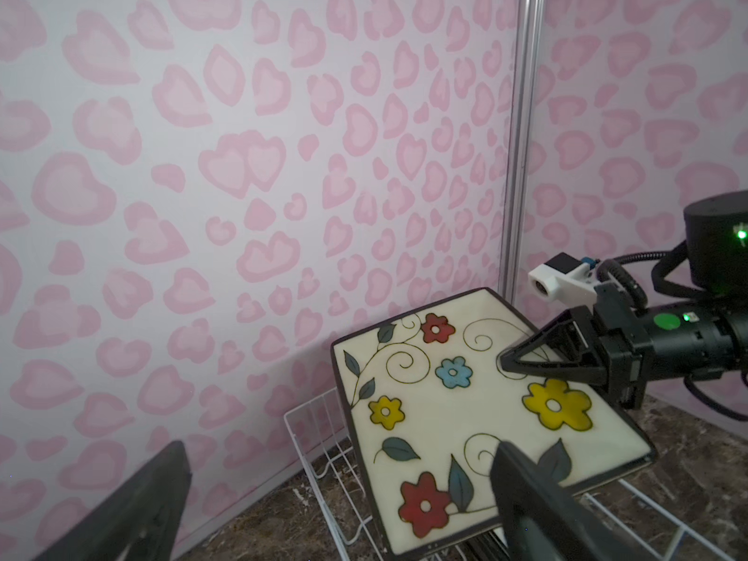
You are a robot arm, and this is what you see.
Distance from the claw tips to the square flowered plate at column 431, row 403 is estimated at 22.9 centimeters.
